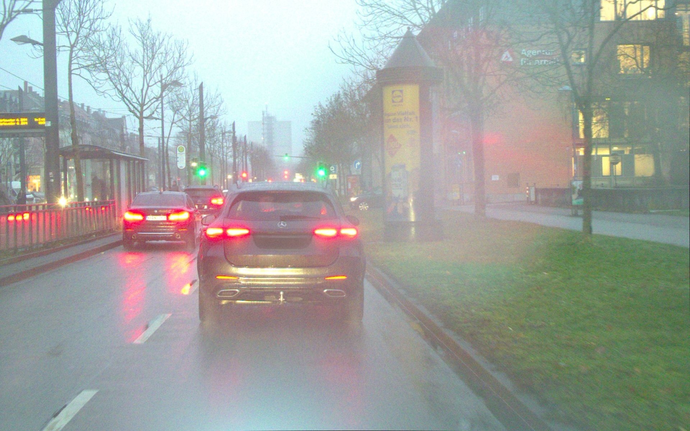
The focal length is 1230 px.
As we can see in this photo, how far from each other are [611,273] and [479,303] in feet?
14.0

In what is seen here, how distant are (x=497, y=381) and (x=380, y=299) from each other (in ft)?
12.5

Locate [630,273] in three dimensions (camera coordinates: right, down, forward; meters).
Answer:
(4.24, 0.91, 18.14)

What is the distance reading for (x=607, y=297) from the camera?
14736mm

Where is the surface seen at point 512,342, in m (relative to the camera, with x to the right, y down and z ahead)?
(1.51, 1.16, 10.98)

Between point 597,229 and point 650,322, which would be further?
point 597,229

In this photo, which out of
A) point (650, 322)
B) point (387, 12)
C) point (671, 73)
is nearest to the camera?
point (650, 322)

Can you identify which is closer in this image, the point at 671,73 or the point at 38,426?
the point at 38,426

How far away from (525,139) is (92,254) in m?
52.9

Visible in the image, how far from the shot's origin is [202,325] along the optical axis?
41.8ft

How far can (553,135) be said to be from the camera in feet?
252

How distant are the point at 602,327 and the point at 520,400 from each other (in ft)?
12.3

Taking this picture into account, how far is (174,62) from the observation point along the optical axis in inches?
1945

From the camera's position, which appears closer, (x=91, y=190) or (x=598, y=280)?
(x=598, y=280)

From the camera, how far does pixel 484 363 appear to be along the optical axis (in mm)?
10075

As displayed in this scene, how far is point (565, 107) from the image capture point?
76898mm

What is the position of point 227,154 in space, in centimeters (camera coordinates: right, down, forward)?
(-120, -59, 1285)

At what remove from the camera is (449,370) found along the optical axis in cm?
1284

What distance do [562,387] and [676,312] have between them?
5.08 m

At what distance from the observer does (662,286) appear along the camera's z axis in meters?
16.1

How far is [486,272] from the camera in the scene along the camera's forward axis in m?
19.5

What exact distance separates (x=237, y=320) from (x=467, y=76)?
25482 millimetres

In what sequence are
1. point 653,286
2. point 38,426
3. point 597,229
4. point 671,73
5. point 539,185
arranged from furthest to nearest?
point 539,185 → point 671,73 → point 597,229 → point 653,286 → point 38,426
